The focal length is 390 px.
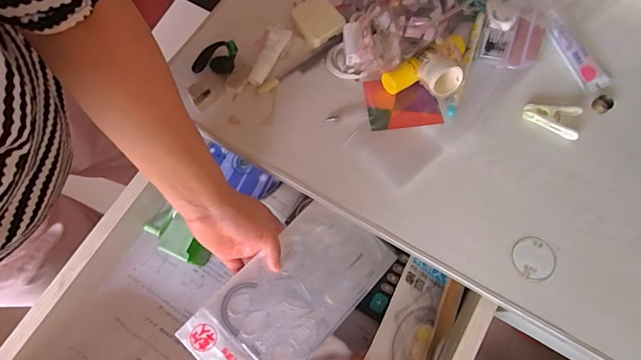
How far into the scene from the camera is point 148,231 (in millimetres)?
499

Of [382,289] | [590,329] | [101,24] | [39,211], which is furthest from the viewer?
[382,289]

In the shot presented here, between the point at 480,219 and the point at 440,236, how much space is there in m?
0.05

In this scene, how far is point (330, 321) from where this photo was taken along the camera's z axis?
1.430 ft

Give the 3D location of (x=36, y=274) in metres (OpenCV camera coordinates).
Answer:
(-0.374, 0.125, 0.514)

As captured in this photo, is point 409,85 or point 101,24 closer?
point 101,24

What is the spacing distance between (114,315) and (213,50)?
357mm

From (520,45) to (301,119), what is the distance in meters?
0.25

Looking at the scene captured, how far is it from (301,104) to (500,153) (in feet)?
0.72

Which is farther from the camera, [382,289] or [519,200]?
[382,289]

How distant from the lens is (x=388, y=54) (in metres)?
0.41

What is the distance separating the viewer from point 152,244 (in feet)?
1.72

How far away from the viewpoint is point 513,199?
0.40 meters

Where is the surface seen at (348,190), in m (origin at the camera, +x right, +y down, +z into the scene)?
(0.029, 0.011, 0.402)

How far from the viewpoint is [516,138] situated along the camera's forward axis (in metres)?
0.41

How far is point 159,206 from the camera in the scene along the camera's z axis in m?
0.51

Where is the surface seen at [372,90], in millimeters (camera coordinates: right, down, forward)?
(58, -100, 437)

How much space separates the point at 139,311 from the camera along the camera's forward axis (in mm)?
504

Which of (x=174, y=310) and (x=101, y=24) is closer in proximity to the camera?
(x=101, y=24)

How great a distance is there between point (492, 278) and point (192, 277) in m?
0.36

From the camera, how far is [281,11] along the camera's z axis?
0.47 m

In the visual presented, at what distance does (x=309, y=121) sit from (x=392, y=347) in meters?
0.25

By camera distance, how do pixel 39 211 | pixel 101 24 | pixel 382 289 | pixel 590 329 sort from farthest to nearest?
pixel 382 289 > pixel 39 211 > pixel 590 329 > pixel 101 24
